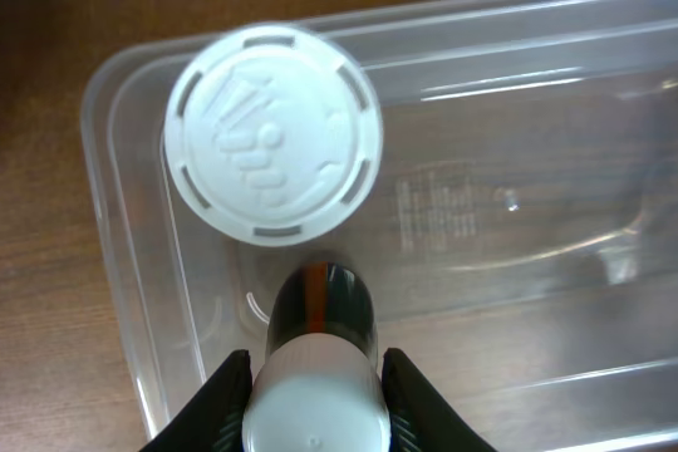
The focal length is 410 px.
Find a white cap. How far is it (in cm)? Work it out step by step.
Location: (315, 412)
Edge pixels: (252, 392), (381, 392)
Apparent size = 381 - 252 = 129 px
Real size: about 2.5 cm
Distance from the camera = focal length * real size / apparent size = 410 * 2.5 / 129 = 7.9 cm
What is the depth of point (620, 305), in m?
0.225
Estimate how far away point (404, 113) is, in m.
0.204
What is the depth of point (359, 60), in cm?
20.0
